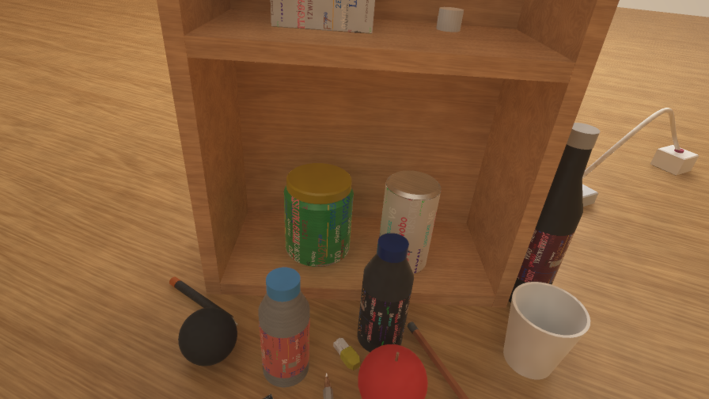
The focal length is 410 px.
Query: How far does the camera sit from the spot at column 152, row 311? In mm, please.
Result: about 480 mm
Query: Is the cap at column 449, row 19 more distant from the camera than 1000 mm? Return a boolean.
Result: false
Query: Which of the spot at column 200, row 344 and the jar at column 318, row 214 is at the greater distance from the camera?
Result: the jar at column 318, row 214
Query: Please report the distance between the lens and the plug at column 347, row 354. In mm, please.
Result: about 432 mm
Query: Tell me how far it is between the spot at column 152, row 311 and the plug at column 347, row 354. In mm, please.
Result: about 234 mm
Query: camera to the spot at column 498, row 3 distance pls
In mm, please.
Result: about 478 mm
